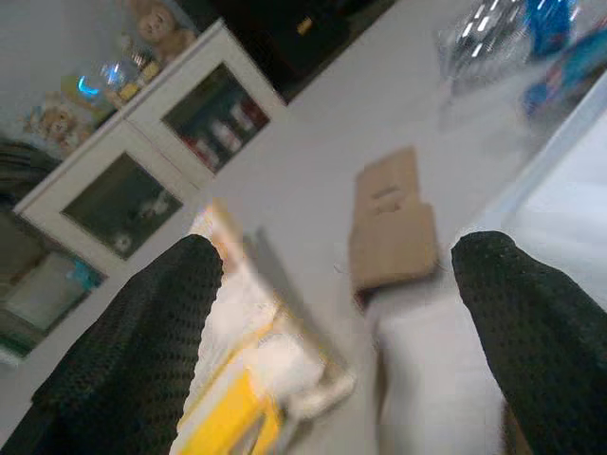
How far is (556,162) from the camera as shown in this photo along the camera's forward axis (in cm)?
16.7

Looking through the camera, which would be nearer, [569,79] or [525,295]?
[525,295]

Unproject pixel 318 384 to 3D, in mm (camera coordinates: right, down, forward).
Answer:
(6, 79, 192)

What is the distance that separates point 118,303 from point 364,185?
0.26 m

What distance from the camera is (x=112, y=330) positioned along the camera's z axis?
6.4cm

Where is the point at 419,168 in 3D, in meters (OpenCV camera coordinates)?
(0.084, -0.043, 0.283)

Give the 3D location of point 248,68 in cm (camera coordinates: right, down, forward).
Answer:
(-15.5, -42.6, 103.1)

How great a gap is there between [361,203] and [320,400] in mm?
148

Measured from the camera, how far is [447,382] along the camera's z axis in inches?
5.60

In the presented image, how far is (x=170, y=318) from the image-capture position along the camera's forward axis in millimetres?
73

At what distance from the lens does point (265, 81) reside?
3.458 ft

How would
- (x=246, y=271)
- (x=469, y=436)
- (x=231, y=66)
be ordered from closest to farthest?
(x=469, y=436), (x=246, y=271), (x=231, y=66)

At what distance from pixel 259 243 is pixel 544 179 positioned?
25.1 centimetres

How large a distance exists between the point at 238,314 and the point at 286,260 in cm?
9.8

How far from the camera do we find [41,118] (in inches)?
43.24

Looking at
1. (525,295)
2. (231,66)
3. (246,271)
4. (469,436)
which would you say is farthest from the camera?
(231,66)

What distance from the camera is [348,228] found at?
28.6cm

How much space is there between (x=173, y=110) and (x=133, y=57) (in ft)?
1.04

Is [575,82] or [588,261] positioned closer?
[588,261]

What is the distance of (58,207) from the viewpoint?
954mm

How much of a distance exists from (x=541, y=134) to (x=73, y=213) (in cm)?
105.9

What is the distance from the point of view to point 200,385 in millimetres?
207

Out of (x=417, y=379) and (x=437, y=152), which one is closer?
(x=417, y=379)
